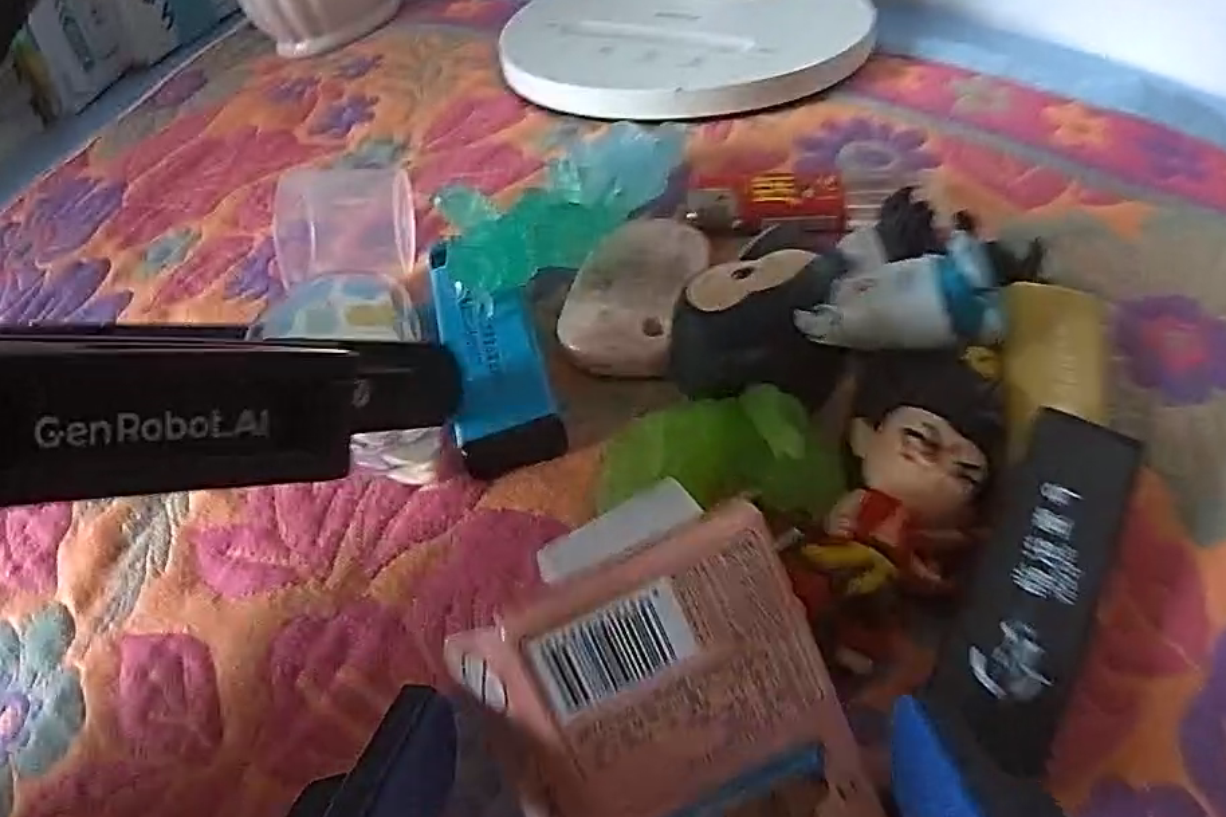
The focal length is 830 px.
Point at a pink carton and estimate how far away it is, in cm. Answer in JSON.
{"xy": [688, 768], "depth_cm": 10.9}
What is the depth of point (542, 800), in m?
0.111
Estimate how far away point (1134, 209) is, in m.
0.226
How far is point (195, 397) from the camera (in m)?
0.099
